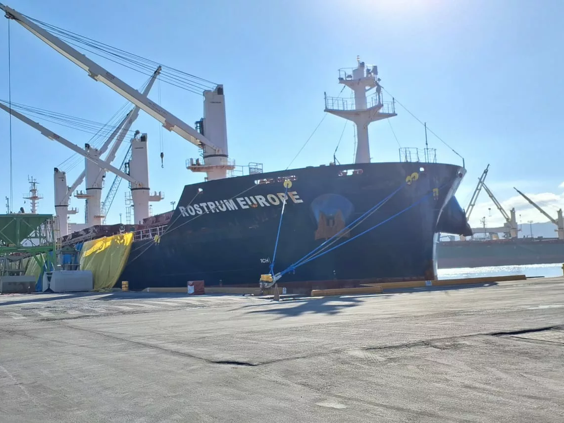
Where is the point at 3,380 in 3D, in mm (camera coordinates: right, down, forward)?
(-2878, 1745, 5536)

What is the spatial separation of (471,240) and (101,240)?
61092mm

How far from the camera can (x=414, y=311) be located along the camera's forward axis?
36.1 feet

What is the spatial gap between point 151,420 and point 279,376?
162cm

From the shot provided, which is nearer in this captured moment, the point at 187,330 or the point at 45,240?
the point at 187,330

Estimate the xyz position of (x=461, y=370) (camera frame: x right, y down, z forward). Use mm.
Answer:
(1825, 1614, 5623)

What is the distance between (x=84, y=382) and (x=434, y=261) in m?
19.4

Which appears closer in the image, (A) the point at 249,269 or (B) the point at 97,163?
(A) the point at 249,269

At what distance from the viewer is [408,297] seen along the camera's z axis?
15219 millimetres

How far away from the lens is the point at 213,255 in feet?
76.0

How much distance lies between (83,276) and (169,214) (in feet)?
22.9

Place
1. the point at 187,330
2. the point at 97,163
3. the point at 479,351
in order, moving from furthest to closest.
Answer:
the point at 97,163 > the point at 187,330 > the point at 479,351

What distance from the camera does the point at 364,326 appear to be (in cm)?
873

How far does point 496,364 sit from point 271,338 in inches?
122

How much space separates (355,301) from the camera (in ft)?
46.2

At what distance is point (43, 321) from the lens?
1186 cm

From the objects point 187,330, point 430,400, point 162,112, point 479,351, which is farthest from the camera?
point 162,112

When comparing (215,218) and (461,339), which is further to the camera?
(215,218)

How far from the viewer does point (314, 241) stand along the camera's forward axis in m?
21.1

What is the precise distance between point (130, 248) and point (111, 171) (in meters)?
13.3

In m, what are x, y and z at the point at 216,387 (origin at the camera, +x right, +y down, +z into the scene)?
(-0.61, 1.63, 5.04)

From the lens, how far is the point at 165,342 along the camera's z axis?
781 centimetres

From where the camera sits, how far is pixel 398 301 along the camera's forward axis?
1397 centimetres
